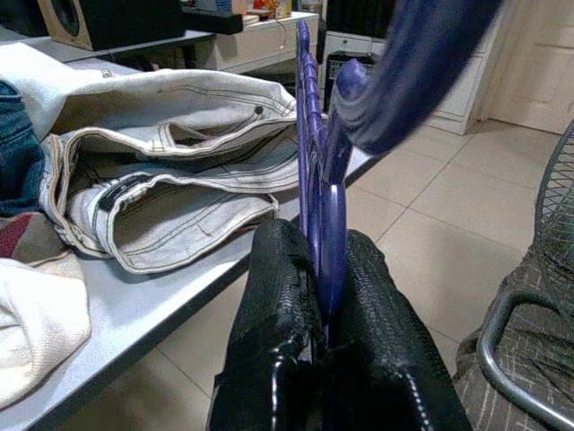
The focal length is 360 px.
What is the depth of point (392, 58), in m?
0.043
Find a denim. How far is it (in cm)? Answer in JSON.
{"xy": [21, 153], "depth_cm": 28.0}
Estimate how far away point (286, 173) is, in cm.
33.2
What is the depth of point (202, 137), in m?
0.362
